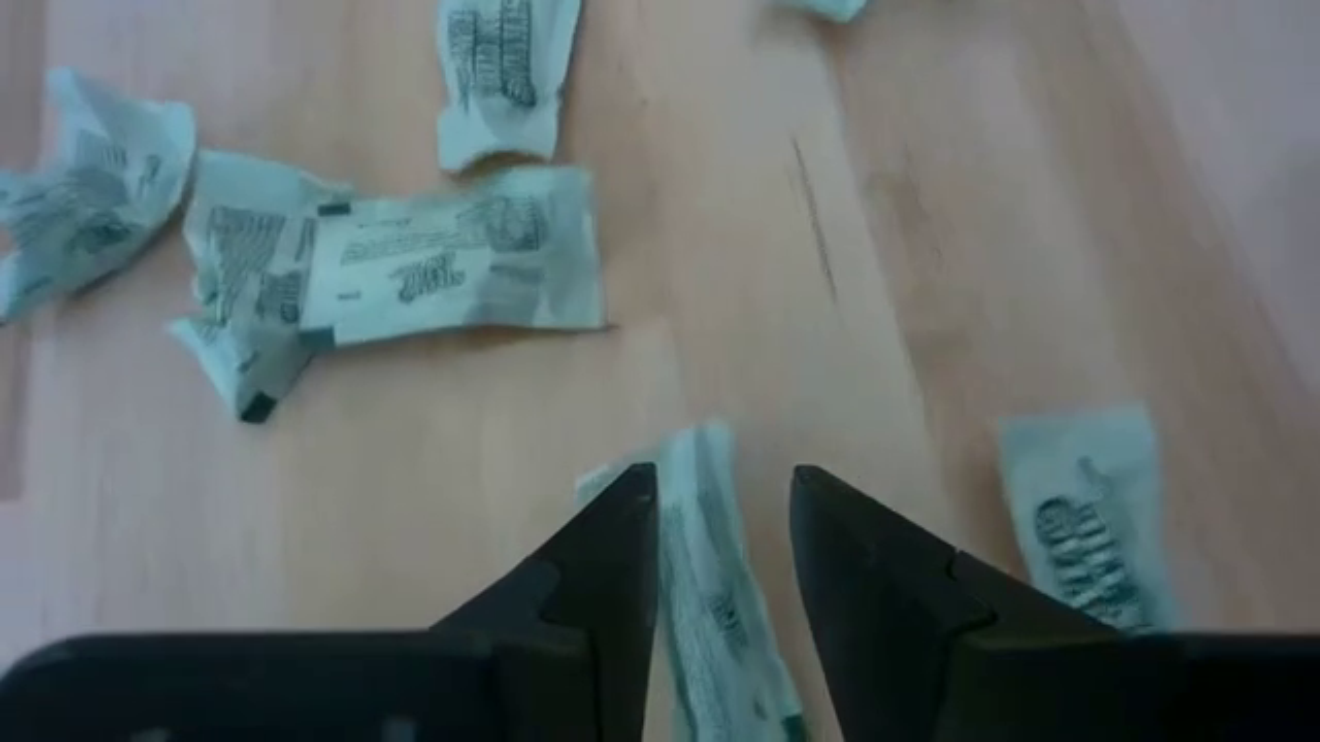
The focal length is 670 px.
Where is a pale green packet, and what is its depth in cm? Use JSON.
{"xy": [502, 38], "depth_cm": 14.7}
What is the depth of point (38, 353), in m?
0.136
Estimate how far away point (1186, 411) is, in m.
0.131
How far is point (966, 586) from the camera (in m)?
0.066
